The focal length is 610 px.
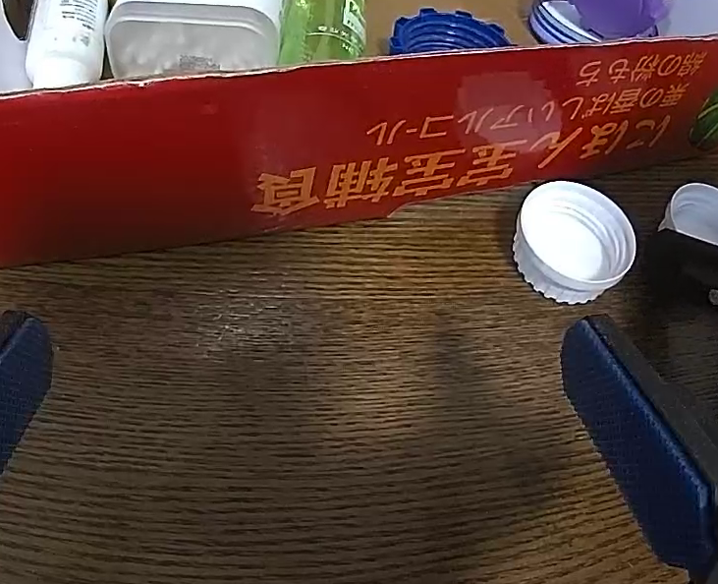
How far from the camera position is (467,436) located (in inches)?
6.35

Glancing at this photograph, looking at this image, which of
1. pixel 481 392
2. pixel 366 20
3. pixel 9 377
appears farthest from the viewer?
pixel 366 20

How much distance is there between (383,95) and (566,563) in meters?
0.13

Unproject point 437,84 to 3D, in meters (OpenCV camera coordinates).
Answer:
(0.020, -0.051, 0.143)

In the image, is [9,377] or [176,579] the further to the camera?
[176,579]

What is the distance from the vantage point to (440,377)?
170mm

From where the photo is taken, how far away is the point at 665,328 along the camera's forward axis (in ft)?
0.61

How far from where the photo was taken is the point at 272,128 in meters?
0.14

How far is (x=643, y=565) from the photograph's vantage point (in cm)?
14.5

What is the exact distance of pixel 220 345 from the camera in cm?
16.5

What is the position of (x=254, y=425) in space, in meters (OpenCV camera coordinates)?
(-0.026, 0.036, 0.155)

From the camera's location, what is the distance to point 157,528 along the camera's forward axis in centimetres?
13.7

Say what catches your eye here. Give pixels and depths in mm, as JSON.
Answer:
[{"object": "box", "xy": [309, 155], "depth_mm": 154}]

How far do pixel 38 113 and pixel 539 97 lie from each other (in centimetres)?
13.2

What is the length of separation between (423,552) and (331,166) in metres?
0.10

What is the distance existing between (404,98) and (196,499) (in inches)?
4.45

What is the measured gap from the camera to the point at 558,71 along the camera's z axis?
0.15m

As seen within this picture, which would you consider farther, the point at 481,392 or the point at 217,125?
the point at 481,392
